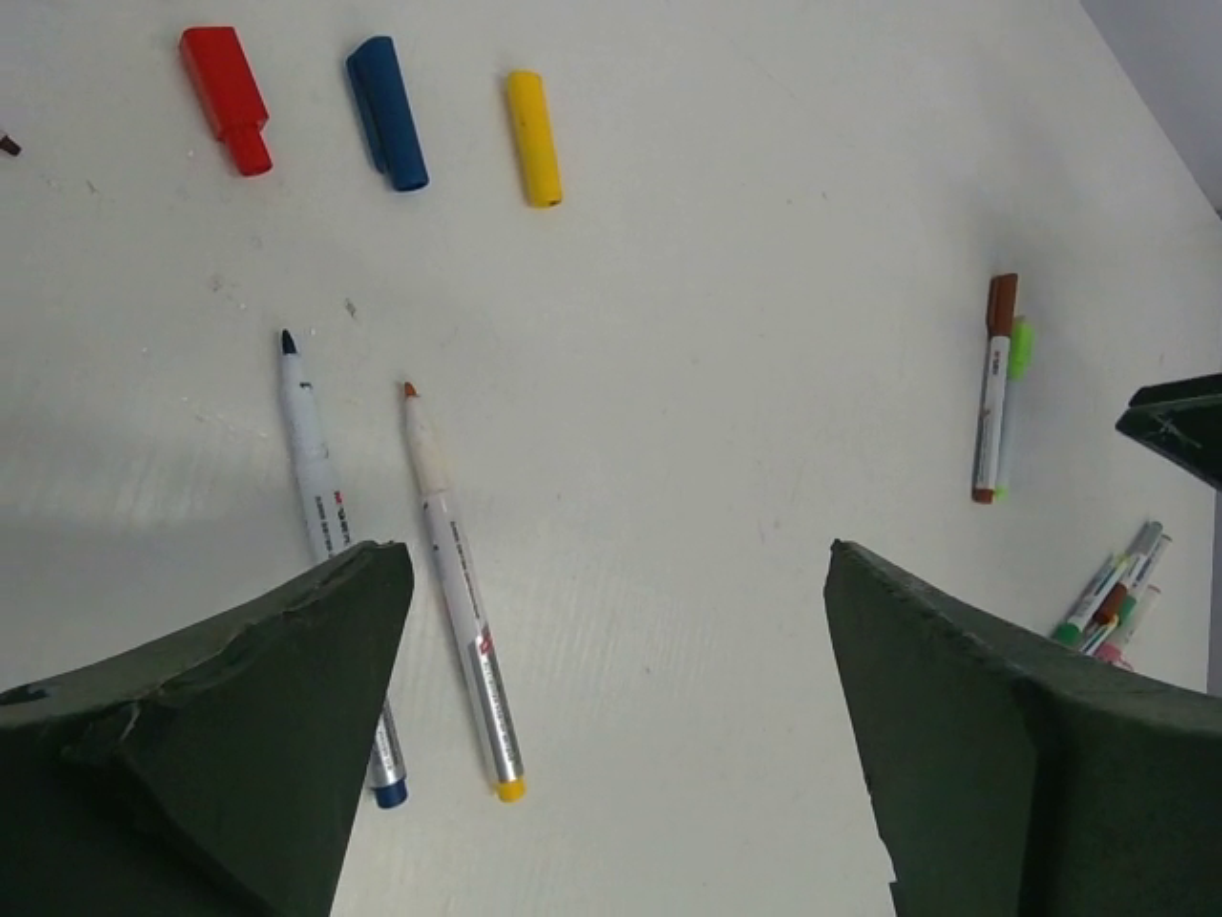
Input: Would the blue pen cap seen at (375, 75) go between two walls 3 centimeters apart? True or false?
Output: true
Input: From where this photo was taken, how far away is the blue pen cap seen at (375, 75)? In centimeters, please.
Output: ~21.1 centimeters
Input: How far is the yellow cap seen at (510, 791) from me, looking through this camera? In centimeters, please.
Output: ~23.3 centimeters
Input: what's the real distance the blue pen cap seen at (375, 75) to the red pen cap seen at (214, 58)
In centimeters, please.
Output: ~4.3 centimeters
